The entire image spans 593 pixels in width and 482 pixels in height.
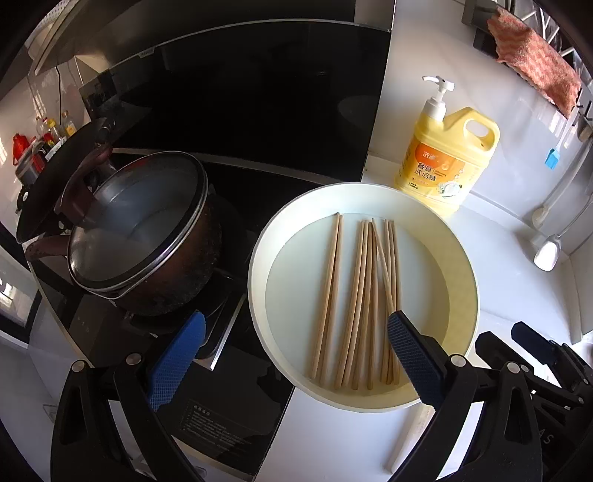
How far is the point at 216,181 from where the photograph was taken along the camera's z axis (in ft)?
1.398

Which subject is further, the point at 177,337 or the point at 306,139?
the point at 306,139

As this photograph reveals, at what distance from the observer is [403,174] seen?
1.134 feet

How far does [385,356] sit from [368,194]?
22.2 cm

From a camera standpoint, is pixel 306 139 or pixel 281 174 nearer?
pixel 306 139

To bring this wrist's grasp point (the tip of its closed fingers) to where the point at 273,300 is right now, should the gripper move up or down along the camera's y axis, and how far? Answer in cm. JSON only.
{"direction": "down", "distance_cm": 3.0}

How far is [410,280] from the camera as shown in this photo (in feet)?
0.948

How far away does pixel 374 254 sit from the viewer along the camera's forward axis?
307mm

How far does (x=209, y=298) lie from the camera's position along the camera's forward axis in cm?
25.1

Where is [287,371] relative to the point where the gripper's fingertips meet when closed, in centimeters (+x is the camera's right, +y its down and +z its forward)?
(-0.8, 7.6, 5.3)

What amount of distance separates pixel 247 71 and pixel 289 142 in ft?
0.496

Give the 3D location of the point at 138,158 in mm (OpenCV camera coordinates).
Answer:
(-473, -270, 520)

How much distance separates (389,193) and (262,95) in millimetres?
255

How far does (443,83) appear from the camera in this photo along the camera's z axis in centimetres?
19.2

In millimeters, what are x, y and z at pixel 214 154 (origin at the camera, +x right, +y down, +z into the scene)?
(-184, -212, 456)

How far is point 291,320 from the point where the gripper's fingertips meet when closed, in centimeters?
14.2

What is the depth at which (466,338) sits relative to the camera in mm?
199

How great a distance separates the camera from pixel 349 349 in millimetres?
242

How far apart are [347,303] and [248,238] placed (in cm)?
16.5

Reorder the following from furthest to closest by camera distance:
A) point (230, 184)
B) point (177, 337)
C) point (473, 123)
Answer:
1. point (230, 184)
2. point (473, 123)
3. point (177, 337)

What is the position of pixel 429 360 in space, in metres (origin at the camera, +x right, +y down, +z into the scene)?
(0.049, 0.042, 0.066)

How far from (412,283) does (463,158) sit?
210 mm

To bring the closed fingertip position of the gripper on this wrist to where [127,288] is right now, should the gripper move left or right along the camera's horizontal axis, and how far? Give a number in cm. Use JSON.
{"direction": "left", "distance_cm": 13.8}

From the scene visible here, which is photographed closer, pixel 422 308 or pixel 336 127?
pixel 422 308

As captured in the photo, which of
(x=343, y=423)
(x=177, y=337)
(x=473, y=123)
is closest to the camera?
(x=177, y=337)

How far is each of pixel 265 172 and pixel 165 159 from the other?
0.751 ft

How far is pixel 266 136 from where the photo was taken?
0.379 metres
